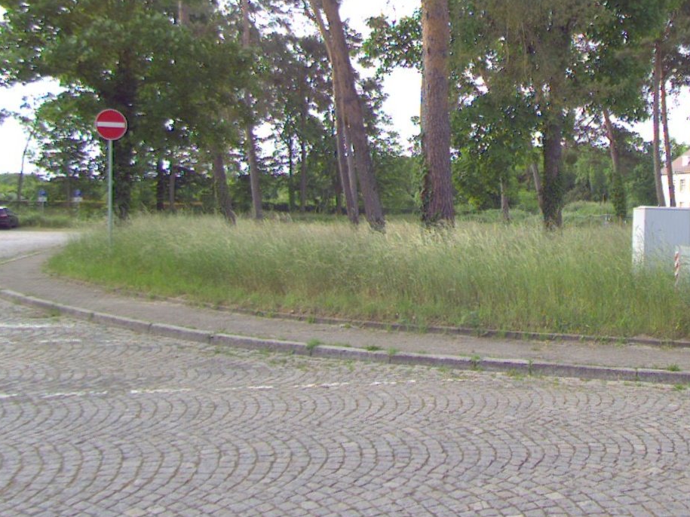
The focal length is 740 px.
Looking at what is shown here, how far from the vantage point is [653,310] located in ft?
29.2

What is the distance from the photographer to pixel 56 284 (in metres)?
14.3

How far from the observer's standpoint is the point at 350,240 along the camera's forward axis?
1152cm

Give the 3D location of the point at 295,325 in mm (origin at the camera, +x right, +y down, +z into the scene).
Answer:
(-615, 833, 9973)

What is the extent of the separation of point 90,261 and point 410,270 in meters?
7.67

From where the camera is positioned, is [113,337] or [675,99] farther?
[675,99]

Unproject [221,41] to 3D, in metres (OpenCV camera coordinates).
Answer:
(-3.57, -6.09, 21.88)

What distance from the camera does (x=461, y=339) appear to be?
9.09 metres

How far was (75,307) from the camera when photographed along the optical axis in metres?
11.6

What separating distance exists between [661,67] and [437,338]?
55229mm

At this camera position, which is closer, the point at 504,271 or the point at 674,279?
the point at 674,279

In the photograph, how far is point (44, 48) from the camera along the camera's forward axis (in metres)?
16.4

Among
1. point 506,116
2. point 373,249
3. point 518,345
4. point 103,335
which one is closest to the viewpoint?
point 518,345

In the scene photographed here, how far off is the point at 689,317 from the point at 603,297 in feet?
3.52

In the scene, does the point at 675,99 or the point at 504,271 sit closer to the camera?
the point at 504,271

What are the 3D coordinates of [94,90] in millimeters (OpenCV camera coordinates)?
(-6503, -4267, 20056)

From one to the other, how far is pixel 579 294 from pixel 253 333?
4254mm

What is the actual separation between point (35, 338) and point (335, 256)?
171 inches

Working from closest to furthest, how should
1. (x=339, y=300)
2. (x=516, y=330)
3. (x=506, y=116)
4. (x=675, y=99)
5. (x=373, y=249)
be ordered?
(x=516, y=330), (x=339, y=300), (x=373, y=249), (x=506, y=116), (x=675, y=99)

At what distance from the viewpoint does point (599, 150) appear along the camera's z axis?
205 ft

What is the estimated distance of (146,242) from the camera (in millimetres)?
13142

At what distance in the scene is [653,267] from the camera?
9.72 meters

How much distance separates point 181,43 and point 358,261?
8720mm
